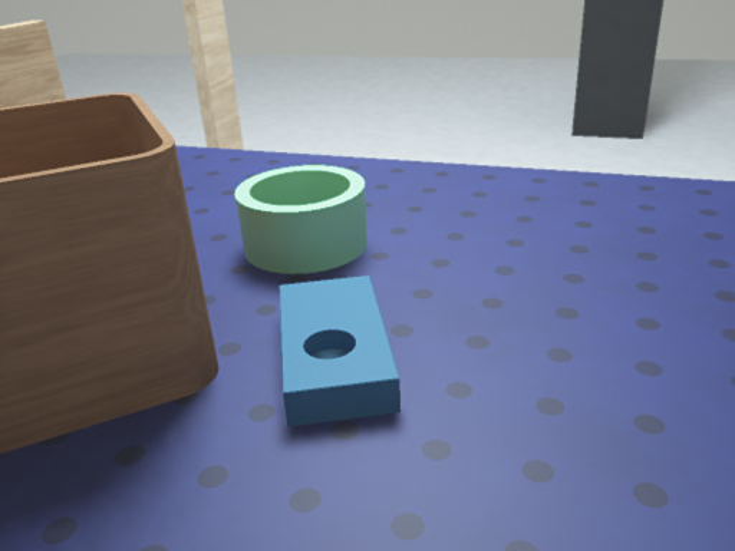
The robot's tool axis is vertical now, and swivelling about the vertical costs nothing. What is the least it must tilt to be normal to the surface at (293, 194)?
roughly 90°
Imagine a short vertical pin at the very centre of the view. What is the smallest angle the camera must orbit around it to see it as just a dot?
roughly 62°
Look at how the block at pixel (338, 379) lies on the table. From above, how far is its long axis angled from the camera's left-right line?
roughly 82°
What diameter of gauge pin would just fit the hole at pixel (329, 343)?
roughly 2.9cm
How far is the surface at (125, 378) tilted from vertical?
roughly 0°
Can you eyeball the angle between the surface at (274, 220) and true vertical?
roughly 0°
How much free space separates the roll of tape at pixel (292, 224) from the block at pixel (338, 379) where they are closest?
roughly 5.3cm
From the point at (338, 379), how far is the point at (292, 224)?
roughly 16.0cm
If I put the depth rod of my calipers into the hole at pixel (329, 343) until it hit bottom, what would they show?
roughly 1.3cm
